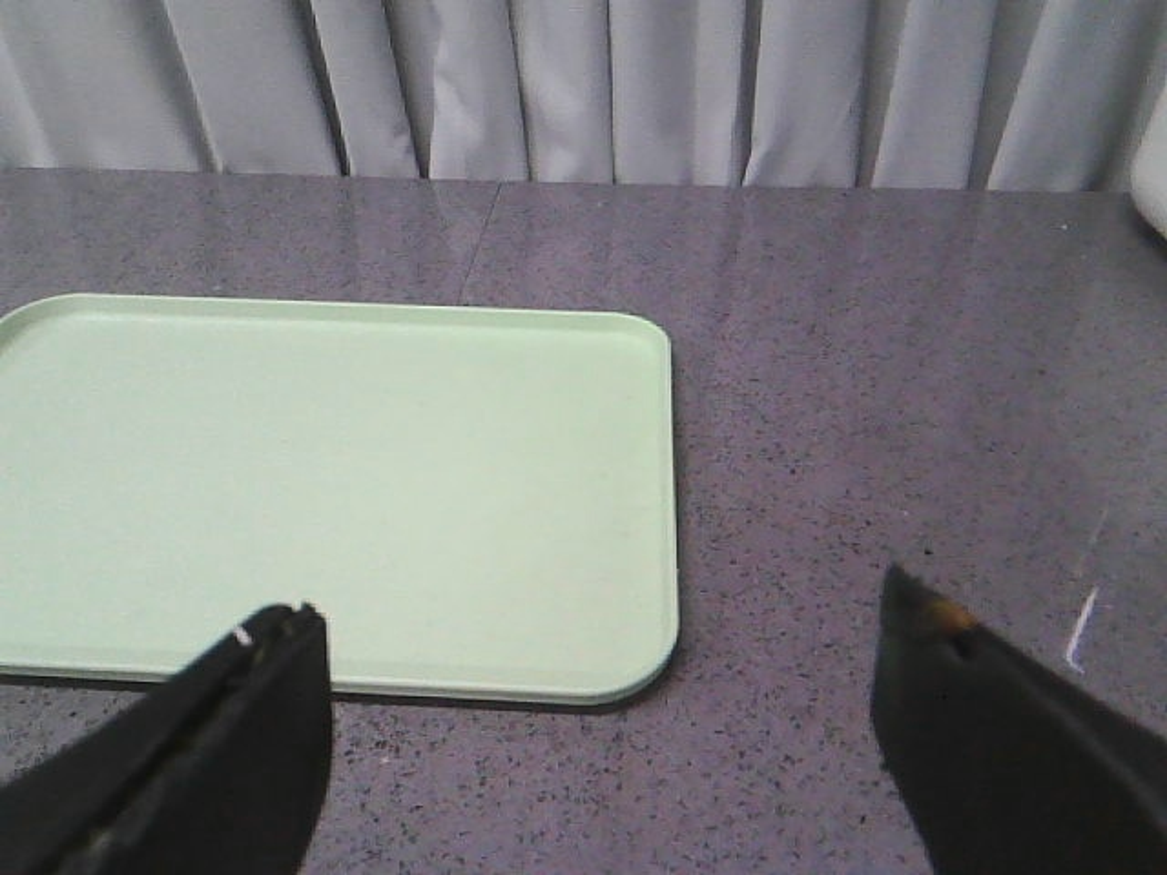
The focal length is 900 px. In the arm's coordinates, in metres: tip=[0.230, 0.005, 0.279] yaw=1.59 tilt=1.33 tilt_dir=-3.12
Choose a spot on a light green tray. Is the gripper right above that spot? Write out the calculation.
Light green tray: at (444, 474)
Where the gripper would land: below the image
Gap right in the image ≈ -0.071 m
Gap up in the image ≈ 0.250 m
Image right, in the arm's axes = (cos(yaw), sin(yaw)) = (cos(1.59), sin(1.59)) = (-0.019, 1.000)
Image up, in the arm's axes = (-sin(yaw), cos(yaw)) = (-1.000, -0.019)
Move = gap right × image right + gap up × image up = -0.071 × (-0.019, 1.000) + 0.250 × (-1.000, -0.019) = (-0.249, -0.076) m
New position = tip + move = (0.230, 0.005) + (-0.249, -0.076) = (-0.019, -0.071) m
Distance to move = √((-0.249)² + (-0.076)²) = 0.260 m
Lined up (within 0.02 m)? 0.260 ≥ 0.02, so no
